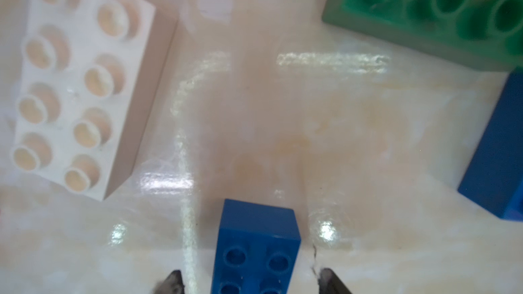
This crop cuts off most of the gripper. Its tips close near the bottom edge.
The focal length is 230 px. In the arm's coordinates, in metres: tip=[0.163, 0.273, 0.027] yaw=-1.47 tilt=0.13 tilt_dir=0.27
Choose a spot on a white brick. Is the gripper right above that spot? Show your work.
White brick: at (82, 78)
Where the gripper would land: (247, 287)
Gap right in the picture ≈ -0.048 m
Gap up in the picture ≈ 0.078 m
Picture right, in the arm's axes = (cos(yaw), sin(yaw)) = (cos(-1.47), sin(-1.47)) = (0.101, -0.995)
Picture up, in the arm's axes = (-sin(yaw), cos(yaw)) = (0.995, 0.101)
Move = gap right * picture right + gap up * picture up = -0.048 * (0.101, -0.995) + 0.078 * (0.995, 0.101) = (0.073, 0.056) m
Goal = tip + move = (0.163, 0.273) + (0.073, 0.056) = (0.236, 0.329) m
Length of the move = sqrt(0.073^2 + 0.056^2) = 0.092 m
Lined up (within 0.02 m)? 0.092 >= 0.02, so no
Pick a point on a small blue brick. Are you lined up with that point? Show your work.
Small blue brick: at (254, 267)
Where the gripper would land: (247, 287)
Gap right in the picture ≈ 0.003 m
Gap up in the picture ≈ 0.017 m
Picture right, in the arm's axes = (cos(yaw), sin(yaw)) = (cos(-1.47), sin(-1.47)) = (0.101, -0.995)
Picture up, in the arm's axes = (-sin(yaw), cos(yaw)) = (0.995, 0.101)
Move = gap right * picture right + gap up * picture up = 0.003 * (0.101, -0.995) + 0.017 * (0.995, 0.101) = (0.017, -0.001) m
Goal = tip + move = (0.163, 0.273) + (0.017, -0.001) = (0.180, 0.272) m
Length of the move = sqrt(0.017^2 + (-0.001)^2) = 0.017 m
Lined up (within 0.02 m)? 0.017 < 0.02, so yes
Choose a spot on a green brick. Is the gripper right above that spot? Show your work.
Green brick: at (470, 9)
Where the gripper would land: (247, 287)
Gap right in the picture ≈ 0.061 m
Gap up in the picture ≈ 0.095 m
Picture right, in the arm's axes = (cos(yaw), sin(yaw)) = (cos(-1.47), sin(-1.47)) = (0.101, -0.995)
Picture up, in the arm's axes = (-sin(yaw), cos(yaw)) = (0.995, 0.101)
Move = gap right * picture right + gap up * picture up = 0.061 * (0.101, -0.995) + 0.095 * (0.995, 0.101) = (0.101, -0.051) m
Goal = tip + move = (0.163, 0.273) + (0.101, -0.051) = (0.264, 0.222) m
Length of the move = sqrt(0.101^2 + (-0.051)^2) = 0.113 m
Lined up (within 0.02 m)? 0.113 >= 0.02, so no
